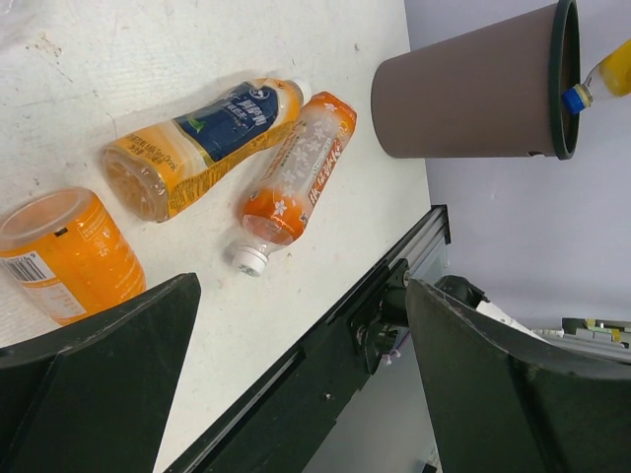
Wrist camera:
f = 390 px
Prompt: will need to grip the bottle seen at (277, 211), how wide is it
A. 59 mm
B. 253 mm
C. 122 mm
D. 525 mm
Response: A

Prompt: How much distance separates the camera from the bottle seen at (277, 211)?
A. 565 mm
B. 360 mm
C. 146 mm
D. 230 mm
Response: B

